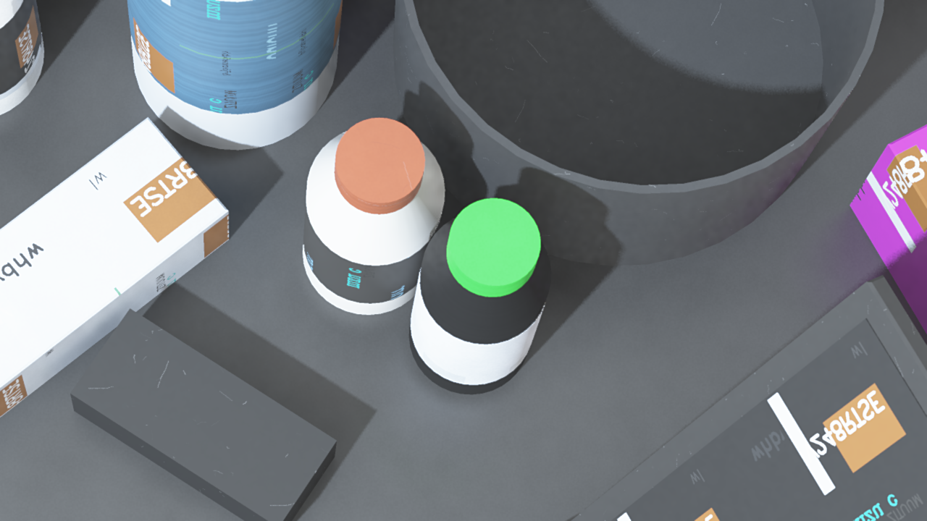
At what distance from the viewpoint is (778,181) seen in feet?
3.569

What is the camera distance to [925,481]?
95.7 cm

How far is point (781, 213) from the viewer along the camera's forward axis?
3.743ft

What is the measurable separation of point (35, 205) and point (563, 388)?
20.2 cm

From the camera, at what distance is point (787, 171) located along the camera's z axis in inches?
42.69

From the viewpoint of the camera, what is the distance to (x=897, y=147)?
3.524ft

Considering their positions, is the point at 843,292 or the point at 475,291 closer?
the point at 475,291

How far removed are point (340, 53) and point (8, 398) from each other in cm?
18.2

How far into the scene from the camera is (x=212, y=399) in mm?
1079

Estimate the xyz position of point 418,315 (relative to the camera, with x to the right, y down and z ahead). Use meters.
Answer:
(-0.015, 0.019, 1.068)

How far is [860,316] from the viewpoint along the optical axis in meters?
0.959

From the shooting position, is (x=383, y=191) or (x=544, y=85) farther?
(x=544, y=85)

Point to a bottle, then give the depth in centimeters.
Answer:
(371, 216), 103.4 centimeters

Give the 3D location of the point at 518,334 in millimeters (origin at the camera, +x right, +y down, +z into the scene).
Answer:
(19, 25, 1046)

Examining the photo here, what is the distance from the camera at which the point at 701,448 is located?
1029 mm

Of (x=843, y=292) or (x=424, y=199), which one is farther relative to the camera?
(x=843, y=292)

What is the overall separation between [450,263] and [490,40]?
0.527ft

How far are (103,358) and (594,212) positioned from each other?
0.592 ft
